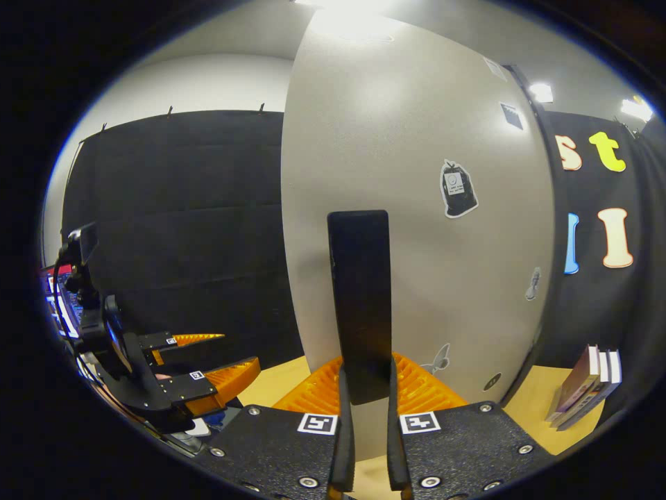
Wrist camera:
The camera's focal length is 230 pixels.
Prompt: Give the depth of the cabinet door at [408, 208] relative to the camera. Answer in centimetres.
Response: 13.4 cm

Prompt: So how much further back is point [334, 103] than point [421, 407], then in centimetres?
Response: 4.3 cm

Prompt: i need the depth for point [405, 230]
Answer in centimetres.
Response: 13.6 cm

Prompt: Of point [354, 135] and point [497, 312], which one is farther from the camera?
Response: point [497, 312]

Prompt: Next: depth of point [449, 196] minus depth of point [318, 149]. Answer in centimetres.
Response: 2.9 cm

